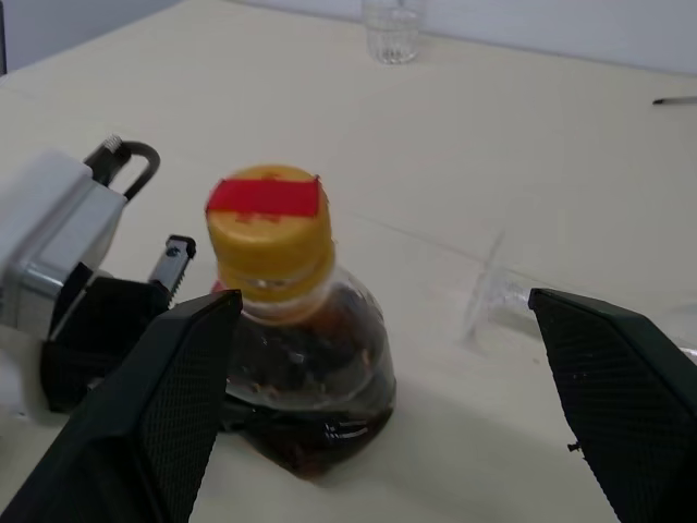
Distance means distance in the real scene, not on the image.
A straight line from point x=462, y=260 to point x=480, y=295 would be 0.035 meters long.
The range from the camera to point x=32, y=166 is 0.112 meters.
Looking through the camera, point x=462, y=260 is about 0.319 meters away.
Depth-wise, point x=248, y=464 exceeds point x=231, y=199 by 0.125 meters.
